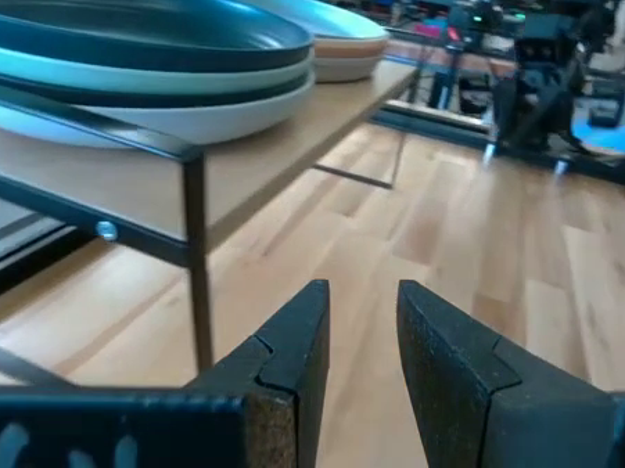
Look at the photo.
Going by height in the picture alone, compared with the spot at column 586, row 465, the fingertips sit higher.
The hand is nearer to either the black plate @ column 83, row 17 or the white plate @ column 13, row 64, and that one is the white plate.
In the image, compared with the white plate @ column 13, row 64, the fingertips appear lower.
